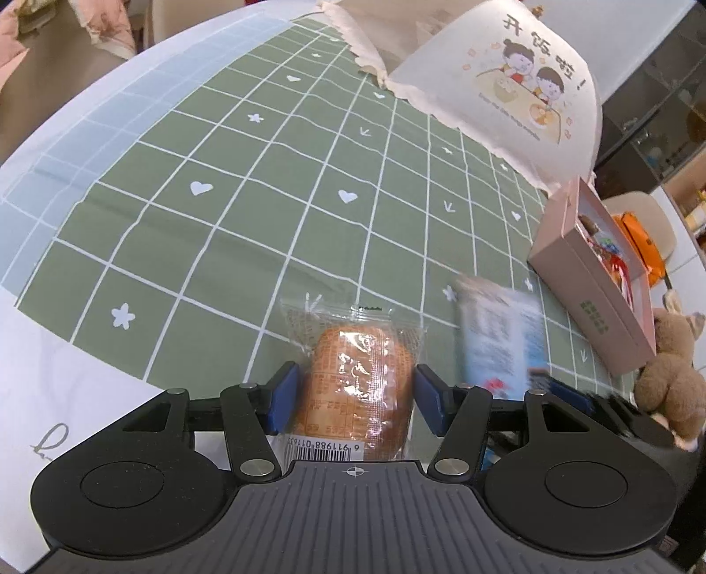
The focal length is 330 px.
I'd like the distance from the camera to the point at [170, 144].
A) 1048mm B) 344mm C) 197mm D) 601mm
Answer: C
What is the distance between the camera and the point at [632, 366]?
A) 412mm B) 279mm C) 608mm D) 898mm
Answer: B
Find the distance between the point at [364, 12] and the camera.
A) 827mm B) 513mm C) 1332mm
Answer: B
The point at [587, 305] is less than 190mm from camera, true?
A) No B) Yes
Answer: A
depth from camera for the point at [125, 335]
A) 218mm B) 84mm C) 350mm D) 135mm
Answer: D
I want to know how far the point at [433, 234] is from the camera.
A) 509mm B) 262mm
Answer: B
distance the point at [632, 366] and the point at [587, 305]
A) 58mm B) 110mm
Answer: B
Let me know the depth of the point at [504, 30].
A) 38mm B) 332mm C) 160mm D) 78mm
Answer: B
